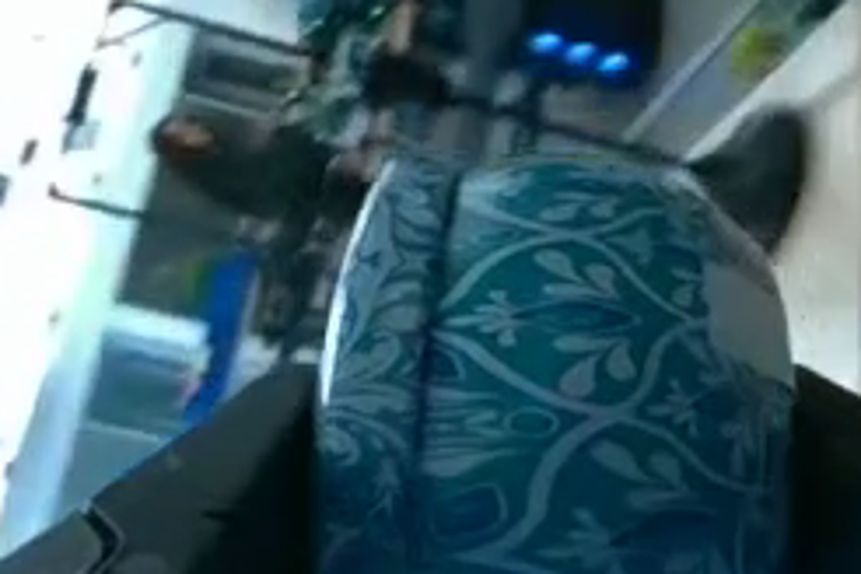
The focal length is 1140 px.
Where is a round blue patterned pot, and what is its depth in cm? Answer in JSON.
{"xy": [551, 488], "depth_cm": 8.4}
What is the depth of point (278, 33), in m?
4.242
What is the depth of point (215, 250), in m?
4.121
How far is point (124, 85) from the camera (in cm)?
412.2
